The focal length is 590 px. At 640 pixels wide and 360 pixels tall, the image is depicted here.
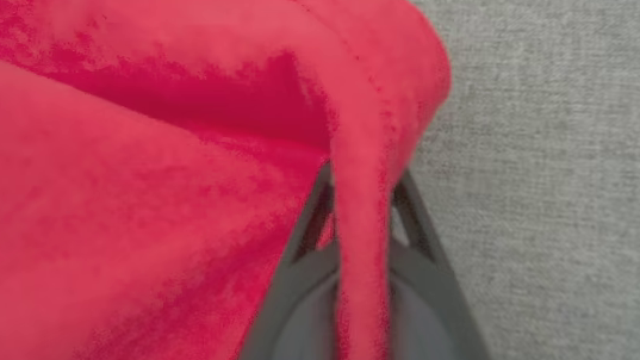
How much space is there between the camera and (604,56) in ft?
0.47

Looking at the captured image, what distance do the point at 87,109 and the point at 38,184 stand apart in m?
0.02

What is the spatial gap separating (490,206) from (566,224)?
1.7 cm

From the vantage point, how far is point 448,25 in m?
0.16

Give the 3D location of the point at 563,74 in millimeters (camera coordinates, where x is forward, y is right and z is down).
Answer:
(143, 61, -26)

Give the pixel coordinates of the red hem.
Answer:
(358,175)

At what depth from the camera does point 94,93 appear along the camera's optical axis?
163 mm

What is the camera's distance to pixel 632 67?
139 mm

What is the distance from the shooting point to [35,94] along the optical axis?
0.499 feet

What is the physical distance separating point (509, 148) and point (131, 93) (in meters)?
0.10

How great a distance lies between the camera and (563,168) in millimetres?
134

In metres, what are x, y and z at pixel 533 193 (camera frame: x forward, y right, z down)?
(0.133, 0.049, 0.003)

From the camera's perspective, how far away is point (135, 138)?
0.478 ft

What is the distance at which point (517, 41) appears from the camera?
0.495 feet

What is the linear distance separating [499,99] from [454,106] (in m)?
0.01
